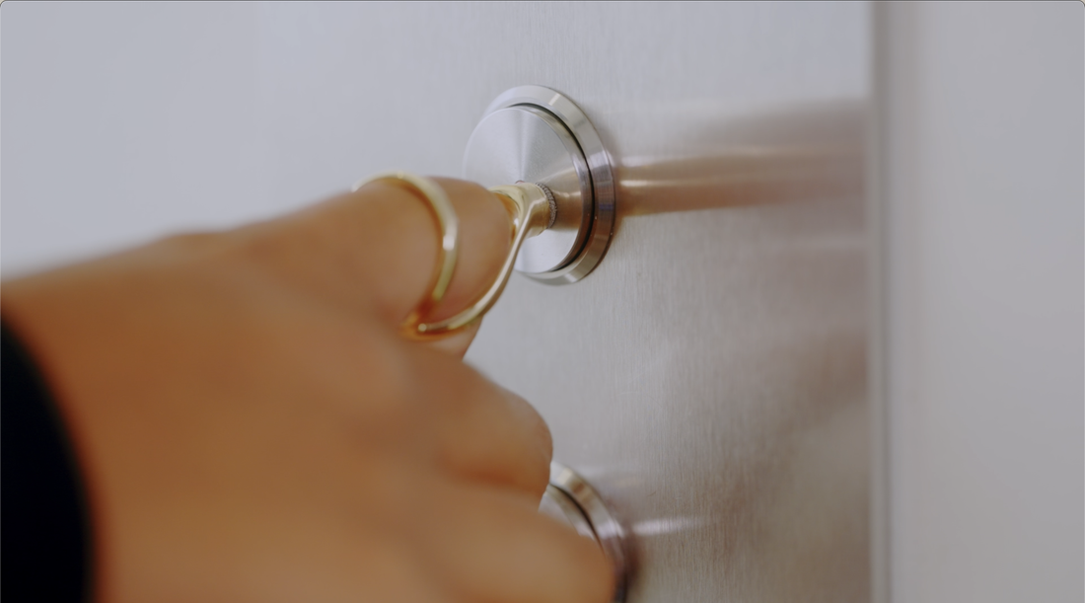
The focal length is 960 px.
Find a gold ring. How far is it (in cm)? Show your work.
Location: (446, 241)
Endpoints: (420, 176), (426, 333)
Span in pixels = √((426 - 420)² + (333 - 176)²) = 157 px
Actual span ≈ 2.1 cm
Depth = focal length × actual span / span in pixels = 960 × 2.1 / 157 = 12.8 cm
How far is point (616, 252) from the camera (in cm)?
17.5
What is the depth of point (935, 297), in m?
0.137
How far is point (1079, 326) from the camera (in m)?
0.130
